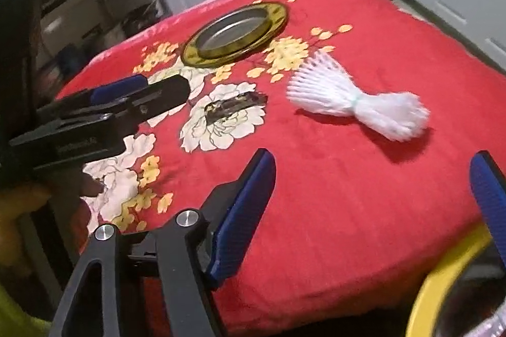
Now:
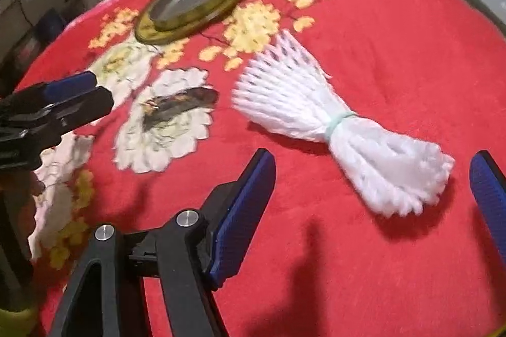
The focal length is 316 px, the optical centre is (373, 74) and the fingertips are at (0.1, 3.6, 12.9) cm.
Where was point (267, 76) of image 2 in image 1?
[309, 77]
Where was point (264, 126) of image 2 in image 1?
[307, 109]
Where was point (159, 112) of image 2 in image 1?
[222, 110]
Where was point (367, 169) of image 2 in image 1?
[378, 115]
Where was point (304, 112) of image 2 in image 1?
[336, 95]
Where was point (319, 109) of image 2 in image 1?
[346, 93]
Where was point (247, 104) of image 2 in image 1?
[297, 95]
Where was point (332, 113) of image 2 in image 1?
[355, 94]
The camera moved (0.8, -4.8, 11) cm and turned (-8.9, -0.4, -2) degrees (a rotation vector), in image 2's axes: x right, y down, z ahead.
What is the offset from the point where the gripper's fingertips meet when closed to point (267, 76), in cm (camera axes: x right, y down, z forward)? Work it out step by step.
In image 1: (309, 77)
Lens distortion: small
Corrected for the turn = (309, 77) rotated by (8.9, 0.4, 2) degrees = (311, 25)
Disparity in y = 25 - 76 = -51 px
Pixels from centre = 25 - 74 = -49 px
Depth = (focal length * move down - pixels from centre * move ahead) / disparity = (316 * (-4.8) - (-49) * 11) / (-51) = (-1516.8 - (-539)) / (-51) = -977.8 / (-51) = 19.2 cm
Right of the camera ≈ -6.7 cm
Down from the camera ≈ 0.1 cm
From the fingertips = (right, down, depth) - fingertips = (-6.7, 0.1, 19.2) - (0.1, 3.6, 12.9) = (-6.8, -3.5, 6.3) cm
Between the fingers? no
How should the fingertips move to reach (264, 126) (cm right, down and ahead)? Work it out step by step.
In image 1: (307, 109)
Lens distortion: small
Corrected for the turn = (307, 109) rotated by (8.9, 0.4, 2) degrees = (309, 57)
Disparity in y = 57 - 126 = -69 px
Pixels from centre = 57 - 74 = -17 px
Depth = (focal length * move down - pixels from centre * move ahead) / disparity = (316 * (-4.8) - (-17) * 11) / (-69) = (-1516.8 - (-187)) / (-69) = -1329.8 / (-69) = 19.3 cm
Right of the camera ≈ -7.0 cm
Down from the camera ≈ 3.3 cm
From the fingertips = (right, down, depth) - fingertips = (-7.0, 3.3, 19.3) - (0.1, 3.6, 12.9) = (-7.1, -0.3, 6.4) cm
Between the fingers? no
